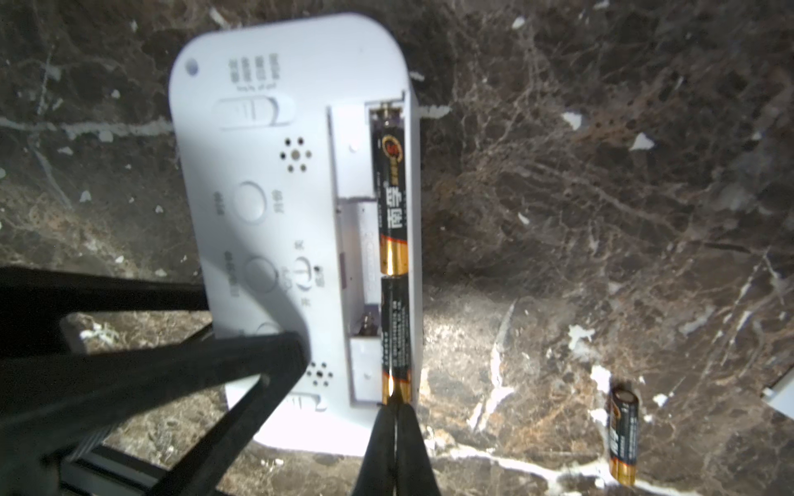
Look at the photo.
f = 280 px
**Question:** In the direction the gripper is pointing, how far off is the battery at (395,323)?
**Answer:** 0.011m

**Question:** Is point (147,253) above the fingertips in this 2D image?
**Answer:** yes

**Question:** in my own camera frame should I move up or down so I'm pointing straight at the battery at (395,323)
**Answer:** up

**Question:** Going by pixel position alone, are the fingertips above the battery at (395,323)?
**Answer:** no

